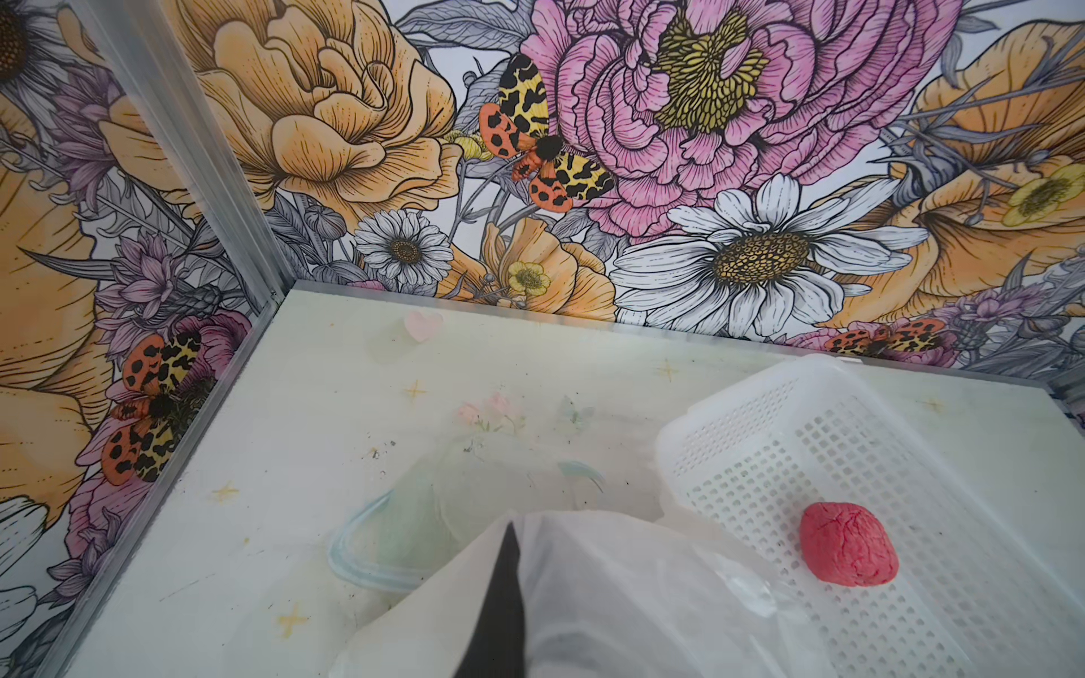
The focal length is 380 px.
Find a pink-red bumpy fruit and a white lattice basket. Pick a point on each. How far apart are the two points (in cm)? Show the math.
Pink-red bumpy fruit: at (848, 552), depth ≈ 34.3 cm
White lattice basket: at (822, 446), depth ≈ 42.2 cm
Difference across the image ≈ 7.6 cm
Depth difference = 42.2 - 34.3 = 7.9 cm
Straight-line distance = sqrt(difference across the image^2 + depth difference^2) = sqrt(7.6^2 + 7.9^2) = 11.0 cm
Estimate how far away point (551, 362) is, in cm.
50.2
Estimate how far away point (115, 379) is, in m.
0.35
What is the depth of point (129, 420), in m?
0.37
